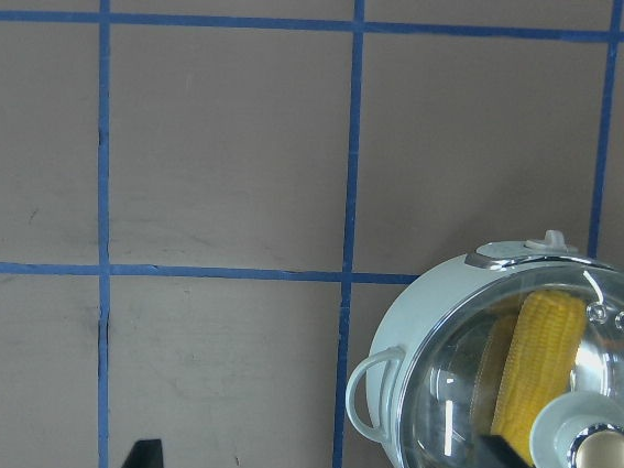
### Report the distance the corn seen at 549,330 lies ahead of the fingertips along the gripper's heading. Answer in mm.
254

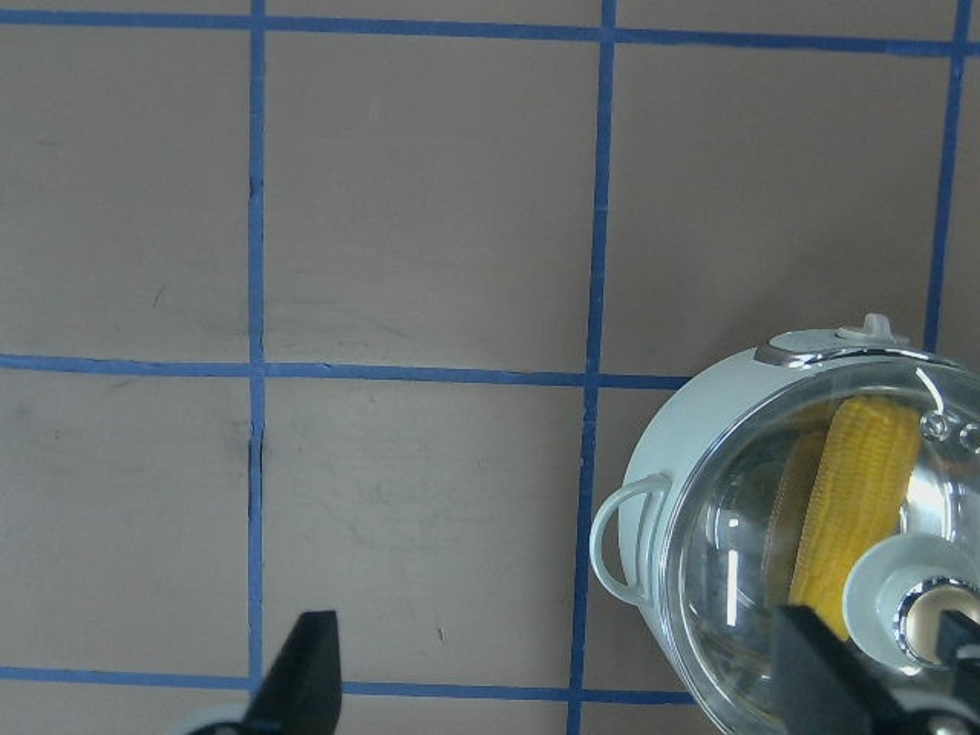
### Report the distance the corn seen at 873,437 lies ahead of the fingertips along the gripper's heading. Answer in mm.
259

